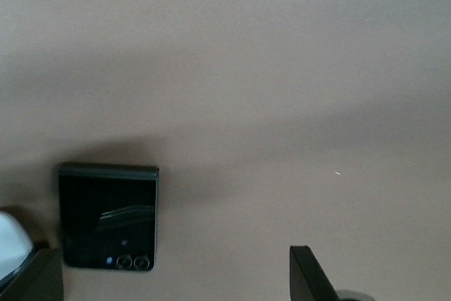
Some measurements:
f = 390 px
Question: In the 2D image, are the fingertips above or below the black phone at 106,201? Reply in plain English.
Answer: The fingertips appear below the black phone at 106,201 in the 2D image.

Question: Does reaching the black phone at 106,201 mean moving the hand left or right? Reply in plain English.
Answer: To reach the black phone at 106,201, the hand has to go left.

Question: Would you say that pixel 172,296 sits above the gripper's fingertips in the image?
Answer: No.

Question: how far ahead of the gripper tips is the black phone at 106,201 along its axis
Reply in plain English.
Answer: For the fingertips to be even with the black phone at 106,201, the arm must advance 4.4 in.

